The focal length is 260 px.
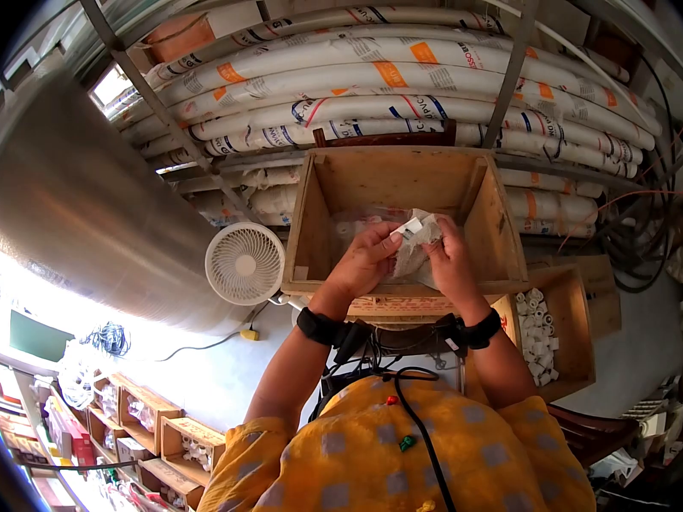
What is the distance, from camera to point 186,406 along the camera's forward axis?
3.919 ft

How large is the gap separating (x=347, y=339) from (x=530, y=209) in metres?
1.227

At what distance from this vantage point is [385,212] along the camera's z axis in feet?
2.064

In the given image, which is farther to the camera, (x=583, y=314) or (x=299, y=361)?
(x=583, y=314)

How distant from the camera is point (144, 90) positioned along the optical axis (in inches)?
18.51

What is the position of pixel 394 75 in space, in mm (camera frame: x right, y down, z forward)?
(128, -462, 546)

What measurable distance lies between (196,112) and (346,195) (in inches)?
22.75

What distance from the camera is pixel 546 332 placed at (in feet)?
2.321

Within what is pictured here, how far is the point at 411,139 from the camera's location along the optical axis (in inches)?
26.17

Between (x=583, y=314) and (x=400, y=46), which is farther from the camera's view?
(x=583, y=314)

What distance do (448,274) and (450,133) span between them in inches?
20.27

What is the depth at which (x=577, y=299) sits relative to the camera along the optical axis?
59.7 centimetres

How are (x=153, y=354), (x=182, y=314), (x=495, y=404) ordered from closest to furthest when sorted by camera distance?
(x=495, y=404), (x=182, y=314), (x=153, y=354)

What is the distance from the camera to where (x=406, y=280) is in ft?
1.282

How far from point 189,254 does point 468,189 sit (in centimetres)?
96.7

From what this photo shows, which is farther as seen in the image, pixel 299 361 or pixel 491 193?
pixel 491 193

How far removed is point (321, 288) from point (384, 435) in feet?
0.678

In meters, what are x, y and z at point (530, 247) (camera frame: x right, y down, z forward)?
(1.142, -0.050, 1.297)

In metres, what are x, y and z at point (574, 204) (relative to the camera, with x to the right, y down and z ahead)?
(1.248, -0.276, 0.983)

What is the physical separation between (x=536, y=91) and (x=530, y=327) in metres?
0.778

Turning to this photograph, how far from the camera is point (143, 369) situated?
1325 millimetres

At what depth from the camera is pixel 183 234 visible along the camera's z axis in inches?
34.29

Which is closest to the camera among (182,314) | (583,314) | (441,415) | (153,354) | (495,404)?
(441,415)
